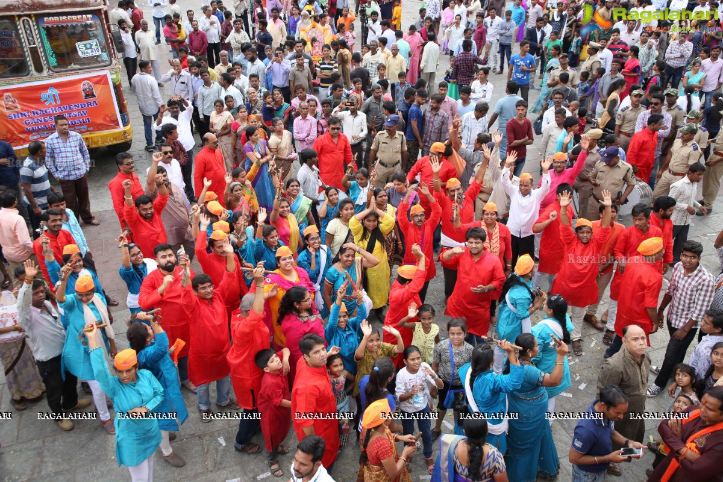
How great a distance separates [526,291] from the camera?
561 centimetres

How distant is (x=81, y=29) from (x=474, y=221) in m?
8.01

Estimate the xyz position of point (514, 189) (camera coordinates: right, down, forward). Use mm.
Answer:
(1976, -667, 7309)

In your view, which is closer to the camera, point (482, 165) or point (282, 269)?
point (282, 269)

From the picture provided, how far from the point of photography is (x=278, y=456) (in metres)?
5.46

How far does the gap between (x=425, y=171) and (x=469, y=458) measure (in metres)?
4.58

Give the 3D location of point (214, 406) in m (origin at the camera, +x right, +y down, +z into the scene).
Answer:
(-1.57, 1.77, 6.04)

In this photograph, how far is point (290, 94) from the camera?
12547 millimetres

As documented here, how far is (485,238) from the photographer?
5969mm

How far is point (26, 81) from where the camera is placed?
32.2ft

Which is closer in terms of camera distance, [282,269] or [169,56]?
[282,269]

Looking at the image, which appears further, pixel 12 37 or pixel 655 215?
pixel 12 37

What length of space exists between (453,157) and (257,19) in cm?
950

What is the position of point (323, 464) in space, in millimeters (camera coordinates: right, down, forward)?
(-345, 2015, 5086)

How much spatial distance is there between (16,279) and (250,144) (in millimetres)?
3529

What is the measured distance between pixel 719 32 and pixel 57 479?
1722cm

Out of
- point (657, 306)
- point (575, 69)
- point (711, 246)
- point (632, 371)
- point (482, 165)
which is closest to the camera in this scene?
point (632, 371)

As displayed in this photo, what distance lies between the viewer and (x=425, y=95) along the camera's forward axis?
9.62 m

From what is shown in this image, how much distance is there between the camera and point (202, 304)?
5387mm

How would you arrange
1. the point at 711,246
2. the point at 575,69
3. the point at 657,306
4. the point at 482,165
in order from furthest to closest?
the point at 575,69, the point at 711,246, the point at 482,165, the point at 657,306

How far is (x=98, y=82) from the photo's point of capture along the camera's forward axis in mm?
10477

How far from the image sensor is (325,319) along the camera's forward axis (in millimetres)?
6965

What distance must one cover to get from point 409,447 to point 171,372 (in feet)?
7.37
